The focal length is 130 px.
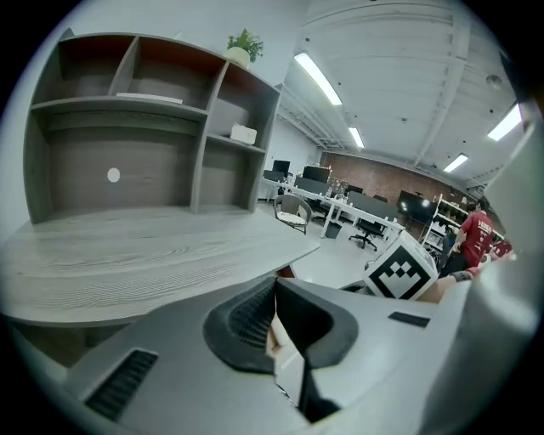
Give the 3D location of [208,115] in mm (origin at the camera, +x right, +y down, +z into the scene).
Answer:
(-186, -302, 304)

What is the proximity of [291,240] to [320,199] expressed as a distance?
203.0 cm

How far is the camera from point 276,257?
30.2 centimetres

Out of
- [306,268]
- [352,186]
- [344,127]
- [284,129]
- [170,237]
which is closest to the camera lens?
[170,237]

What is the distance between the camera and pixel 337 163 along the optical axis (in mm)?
4322

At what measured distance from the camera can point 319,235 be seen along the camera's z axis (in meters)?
2.406

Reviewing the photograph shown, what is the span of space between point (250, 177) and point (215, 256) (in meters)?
0.415

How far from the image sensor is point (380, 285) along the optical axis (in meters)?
0.110

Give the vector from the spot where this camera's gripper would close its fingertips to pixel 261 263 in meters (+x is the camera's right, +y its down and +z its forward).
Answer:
(-0.028, 0.050, 0.158)

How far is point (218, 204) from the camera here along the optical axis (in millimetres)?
571

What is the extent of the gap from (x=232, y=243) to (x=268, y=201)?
3683 millimetres

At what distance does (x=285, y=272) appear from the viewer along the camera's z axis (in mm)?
403

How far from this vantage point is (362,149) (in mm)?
3547

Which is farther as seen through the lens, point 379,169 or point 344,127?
point 379,169

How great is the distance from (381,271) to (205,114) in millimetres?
521

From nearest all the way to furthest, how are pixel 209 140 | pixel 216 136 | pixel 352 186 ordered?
1. pixel 216 136
2. pixel 209 140
3. pixel 352 186

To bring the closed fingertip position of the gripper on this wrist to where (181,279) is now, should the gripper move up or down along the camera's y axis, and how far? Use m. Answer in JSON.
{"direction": "down", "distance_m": 0.050}

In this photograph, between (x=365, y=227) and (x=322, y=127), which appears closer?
(x=365, y=227)

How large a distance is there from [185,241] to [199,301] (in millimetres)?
251

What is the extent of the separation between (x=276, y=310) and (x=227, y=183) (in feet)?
1.835

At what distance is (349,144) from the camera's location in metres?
3.560

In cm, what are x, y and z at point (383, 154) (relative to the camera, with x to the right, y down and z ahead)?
(368.3, -203.7, 312.7)

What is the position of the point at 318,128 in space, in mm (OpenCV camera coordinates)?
(1431, -2649, 3286)

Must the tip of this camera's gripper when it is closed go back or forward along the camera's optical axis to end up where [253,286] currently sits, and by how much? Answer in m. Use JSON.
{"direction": "back", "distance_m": 0.022}

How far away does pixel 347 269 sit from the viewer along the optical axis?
61.34 inches

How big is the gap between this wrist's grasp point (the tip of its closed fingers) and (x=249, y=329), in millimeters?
52

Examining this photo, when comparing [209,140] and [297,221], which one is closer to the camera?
[209,140]
